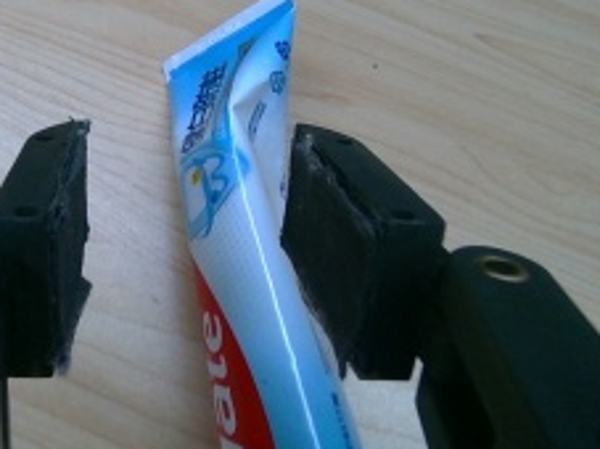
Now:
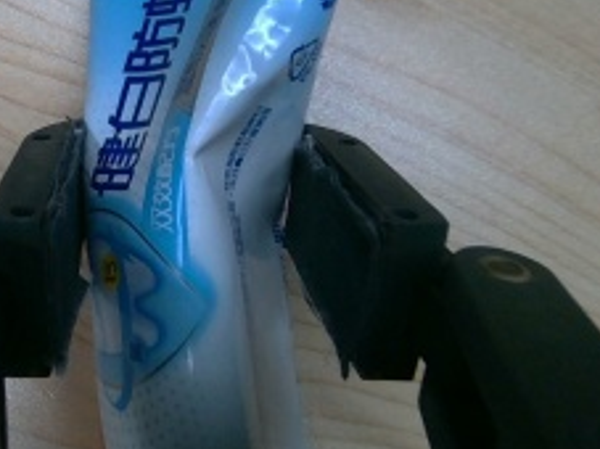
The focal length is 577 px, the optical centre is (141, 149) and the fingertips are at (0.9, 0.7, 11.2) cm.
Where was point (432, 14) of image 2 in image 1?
[353, 103]
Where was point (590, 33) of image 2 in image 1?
[444, 111]
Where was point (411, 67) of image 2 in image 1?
[347, 128]
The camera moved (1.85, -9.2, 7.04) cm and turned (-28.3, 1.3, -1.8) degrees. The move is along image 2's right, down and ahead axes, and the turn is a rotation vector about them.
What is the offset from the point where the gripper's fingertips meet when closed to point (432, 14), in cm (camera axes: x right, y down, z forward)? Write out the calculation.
In image 1: (353, 103)
Lens distortion: small
With the camera's turn undone = (353, 103) rotated by (28.3, -1.3, 1.8) degrees = (382, -213)
Parallax in y = -213 − 14 = -227 px
Pixels from centre = -213 − 149 = -362 px
Depth = (focal length × move down − pixels from centre × move ahead) ÷ parallax = (577 × (-9.2) − (-362) × 7.04) ÷ (-227) = (-5308.4 − (-2548.48)) ÷ (-227) = -2759.92 ÷ (-227) = 12.2 cm
Right of the camera = (x − centre x) × depth ÷ focal length = (432 − 141) × 12.2 ÷ 577 = 6.2 cm
Down from the camera = (y − centre y) × depth ÷ focal length = (14 − 149) × 12.2 ÷ 577 = -2.9 cm
Offset = (right, down, depth) − fingertips = (6.2, -2.9, 12.2) − (0.9, 0.7, 11.2) = (5.3, -3.6, 1.0) cm
Between the fingers? no
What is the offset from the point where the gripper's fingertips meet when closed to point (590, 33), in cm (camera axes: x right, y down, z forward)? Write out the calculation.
In image 1: (444, 111)
Lens distortion: small
With the camera's turn undone = (444, 111) rotated by (28.3, -1.3, 1.8) degrees = (483, -198)
Parallax in y = -198 − 33 = -231 px
Pixels from centre = -198 − 149 = -347 px
Depth = (focal length × move down − pixels from centre × move ahead) ÷ parallax = (577 × (-9.2) − (-347) × 7.04) ÷ (-231) = (-5308.4 − (-2442.88)) ÷ (-231) = -2865.52 ÷ (-231) = 12.4 cm
Right of the camera ≈ 9.8 cm
Down from the camera ≈ -2.5 cm
Offset = (right, down, depth) − fingertips = (9.8, -2.5, 12.4) − (0.9, 0.7, 11.2) = (8.9, -3.2, 1.2) cm
Between the fingers? no
